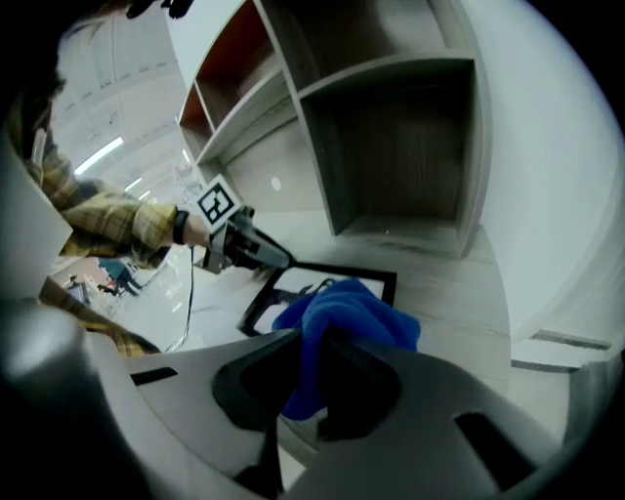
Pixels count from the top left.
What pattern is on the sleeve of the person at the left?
A plaid pattern.

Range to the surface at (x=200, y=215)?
~19.6 cm.

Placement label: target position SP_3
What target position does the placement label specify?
SP_3

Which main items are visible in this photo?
A shelving unit, a cloth, a dark-framed flat object, grippers and a person's sleeved arm are visible.

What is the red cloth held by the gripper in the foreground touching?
The cloth is blue, not red; it appears to touch the dark-framed object.

